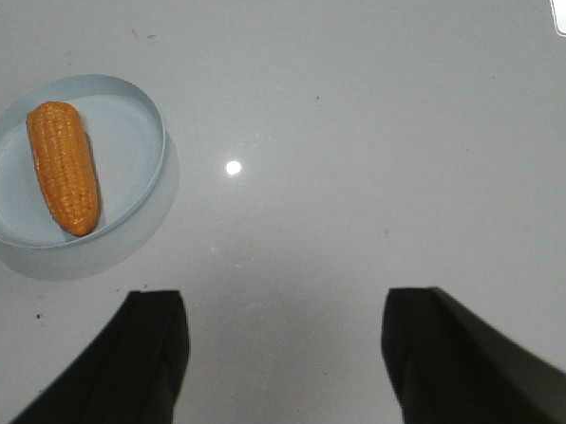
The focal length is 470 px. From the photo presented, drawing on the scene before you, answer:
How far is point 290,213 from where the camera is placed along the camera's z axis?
396 mm

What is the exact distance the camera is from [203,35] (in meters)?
0.49

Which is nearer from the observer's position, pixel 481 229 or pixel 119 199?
pixel 481 229

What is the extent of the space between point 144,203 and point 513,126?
330 mm

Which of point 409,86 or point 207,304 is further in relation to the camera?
point 409,86

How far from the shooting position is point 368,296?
14.24 inches

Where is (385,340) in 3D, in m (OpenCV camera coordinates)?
(0.024, 0.030, 0.110)

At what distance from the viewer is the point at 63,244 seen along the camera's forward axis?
0.39 meters

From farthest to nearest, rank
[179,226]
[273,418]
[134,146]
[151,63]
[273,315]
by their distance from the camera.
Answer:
[151,63] > [134,146] > [179,226] > [273,315] > [273,418]

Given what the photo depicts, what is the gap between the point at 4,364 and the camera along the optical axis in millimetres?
363

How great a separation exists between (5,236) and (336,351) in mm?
294

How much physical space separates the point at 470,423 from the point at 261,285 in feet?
0.99

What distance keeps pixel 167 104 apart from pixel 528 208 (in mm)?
336

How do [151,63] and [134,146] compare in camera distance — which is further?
[151,63]

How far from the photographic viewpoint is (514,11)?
0.47 m

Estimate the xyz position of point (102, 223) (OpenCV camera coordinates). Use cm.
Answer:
(-15.9, 1.0, 40.9)

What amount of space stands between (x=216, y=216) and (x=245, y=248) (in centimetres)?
4.0

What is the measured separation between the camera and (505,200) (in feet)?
1.26

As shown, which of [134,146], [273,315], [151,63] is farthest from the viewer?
[151,63]

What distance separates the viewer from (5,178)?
17.19 inches

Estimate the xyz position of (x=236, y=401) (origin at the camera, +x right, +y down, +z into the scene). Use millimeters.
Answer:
(-33, 135, 338)

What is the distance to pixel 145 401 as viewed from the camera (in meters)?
0.08

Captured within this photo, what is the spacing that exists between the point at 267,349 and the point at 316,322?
0.137ft
